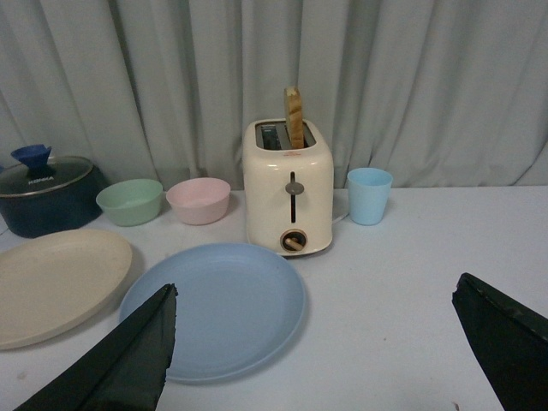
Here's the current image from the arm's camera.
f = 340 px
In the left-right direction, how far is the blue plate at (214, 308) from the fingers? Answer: Left by 3.4 in.
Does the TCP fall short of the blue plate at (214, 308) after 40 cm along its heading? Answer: No.
